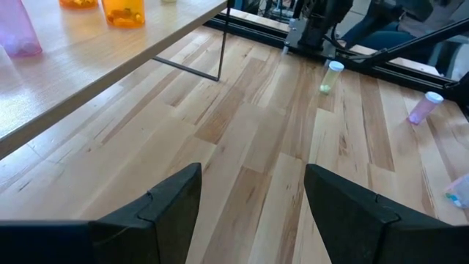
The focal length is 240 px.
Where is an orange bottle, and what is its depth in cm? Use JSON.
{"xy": [124, 11], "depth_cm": 23.7}
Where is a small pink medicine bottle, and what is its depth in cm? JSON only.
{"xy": [432, 99], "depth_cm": 42.3}
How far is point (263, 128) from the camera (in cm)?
38.8
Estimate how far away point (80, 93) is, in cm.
16.7
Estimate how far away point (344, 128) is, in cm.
42.1
